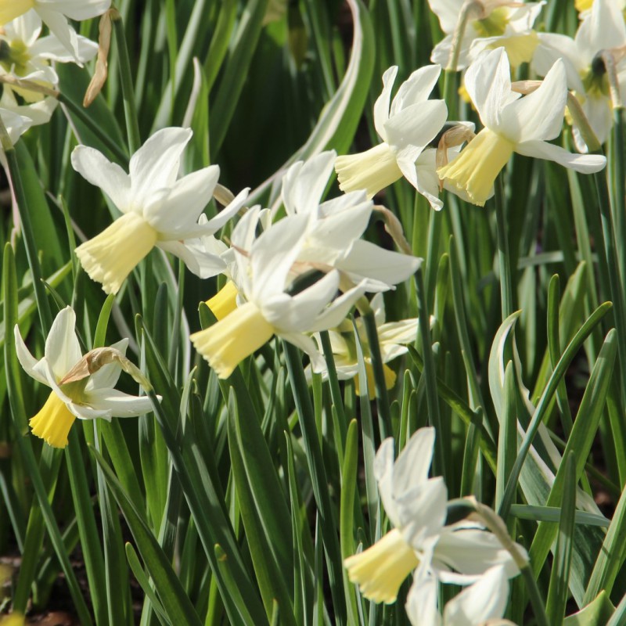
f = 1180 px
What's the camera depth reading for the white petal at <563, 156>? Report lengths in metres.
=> 0.406 metres or so.
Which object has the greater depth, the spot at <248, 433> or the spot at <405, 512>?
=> The spot at <248, 433>, by depth.
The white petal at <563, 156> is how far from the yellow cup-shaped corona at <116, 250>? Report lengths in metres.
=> Close to 0.155 metres.
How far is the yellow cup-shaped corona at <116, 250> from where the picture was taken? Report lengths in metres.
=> Around 0.385 metres.
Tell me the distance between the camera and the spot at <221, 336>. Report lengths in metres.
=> Maybe 0.351 metres.
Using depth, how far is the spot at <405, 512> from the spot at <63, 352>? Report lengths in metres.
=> I'd say 0.172 metres.
